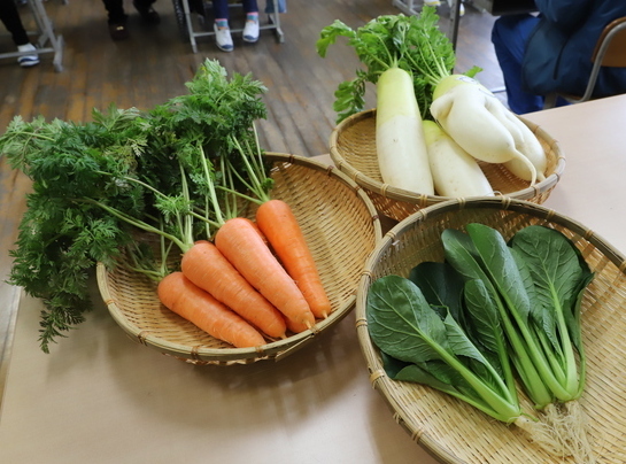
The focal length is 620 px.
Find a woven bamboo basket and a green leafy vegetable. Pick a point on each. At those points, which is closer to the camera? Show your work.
Woven bamboo basket: pixel (326, 240), depth ≈ 89.3 cm
Green leafy vegetable: pixel (493, 327), depth ≈ 68.5 cm
Compare the depths: 68.5 < 89.3
Closer: green leafy vegetable
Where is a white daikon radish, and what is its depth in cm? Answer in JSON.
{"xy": [401, 134], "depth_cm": 93.2}
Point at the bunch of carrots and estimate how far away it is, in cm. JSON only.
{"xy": [249, 275], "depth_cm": 81.2}
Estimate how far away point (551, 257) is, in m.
0.739
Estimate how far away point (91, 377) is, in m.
0.741
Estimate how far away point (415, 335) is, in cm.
65.9
